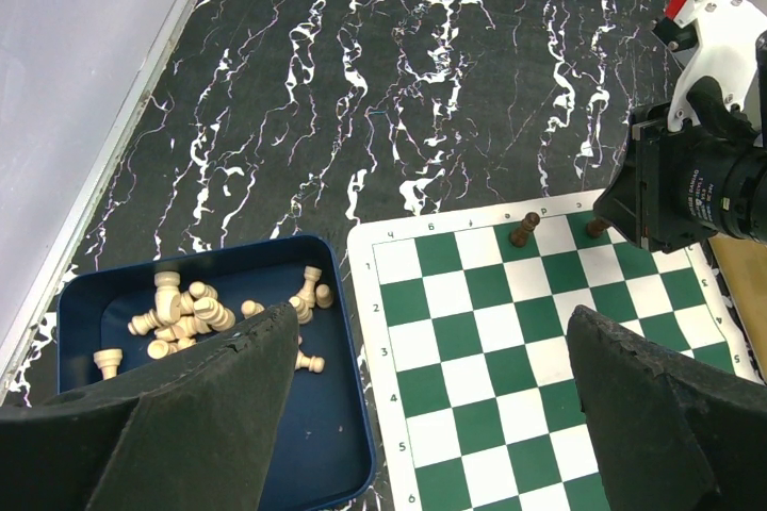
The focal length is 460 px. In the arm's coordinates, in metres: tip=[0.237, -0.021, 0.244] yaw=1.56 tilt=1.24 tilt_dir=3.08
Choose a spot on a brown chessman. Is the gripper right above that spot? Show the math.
Brown chessman: pixel (521, 233)
Spot straight below the gripper: (392, 384)
Gap right in the picture ≈ 0.107 m
Gap up in the picture ≈ 0.127 m
Picture right, in the arm's axes = (cos(yaw), sin(yaw)) = (cos(1.56), sin(1.56)) = (0.011, 1.000)
Picture up, in the arm's axes = (-sin(yaw), cos(yaw)) = (-1.000, 0.011)
Move = gap right * picture right + gap up * picture up = 0.107 * (0.011, 1.000) + 0.127 * (-1.000, 0.011) = (-0.126, 0.108) m
Goal = tip + move = (0.237, -0.021) + (-0.126, 0.108) = (0.111, 0.087) m
Length of the move = sqrt((-0.126)^2 + 0.108^2) = 0.166 m
Lined up (within 0.02 m)? 0.166 >= 0.02, so no
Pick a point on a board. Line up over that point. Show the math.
Board: pixel (468, 298)
Spot straight below the gripper: (392, 384)
Gap right in the picture ≈ 0.063 m
Gap up in the picture ≈ 0.073 m
Picture right, in the arm's axes = (cos(yaw), sin(yaw)) = (cos(1.56), sin(1.56)) = (0.011, 1.000)
Picture up, in the arm's axes = (-sin(yaw), cos(yaw)) = (-1.000, 0.011)
Move = gap right * picture right + gap up * picture up = 0.063 * (0.011, 1.000) + 0.073 * (-1.000, 0.011) = (-0.072, 0.064) m
Goal = tip + move = (0.237, -0.021) + (-0.072, 0.064) = (0.165, 0.043) m
Length of the move = sqrt((-0.072)^2 + 0.064^2) = 0.096 m
Lined up before moving (within 0.02 m)? 0.096 >= 0.02, so no
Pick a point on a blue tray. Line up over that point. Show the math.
Blue tray: pixel (323, 458)
Spot straight below the gripper: (392, 384)
Gap right in the picture ≈ -0.049 m
Gap up in the picture ≈ -0.055 m
Picture right, in the arm's axes = (cos(yaw), sin(yaw)) = (cos(1.56), sin(1.56)) = (0.011, 1.000)
Picture up, in the arm's axes = (-sin(yaw), cos(yaw)) = (-1.000, 0.011)
Move = gap right * picture right + gap up * picture up = -0.049 * (0.011, 1.000) + (-0.055) * (-1.000, 0.011) = (0.054, -0.050) m
Goal = tip + move = (0.237, -0.021) + (0.054, -0.050) = (0.291, -0.071) m
Length of the move = sqrt(0.054^2 + (-0.050)^2) = 0.074 m
Lined up before moving (within 0.02 m)? 0.074 >= 0.02, so no
